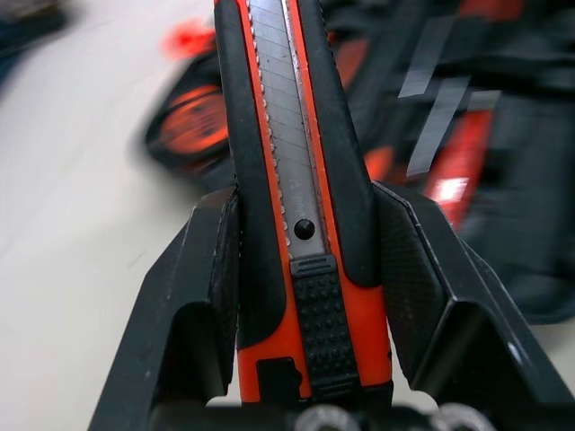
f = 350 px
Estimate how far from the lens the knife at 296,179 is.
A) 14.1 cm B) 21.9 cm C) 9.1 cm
C
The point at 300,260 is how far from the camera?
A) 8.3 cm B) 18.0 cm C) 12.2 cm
A
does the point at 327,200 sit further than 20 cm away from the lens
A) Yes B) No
B
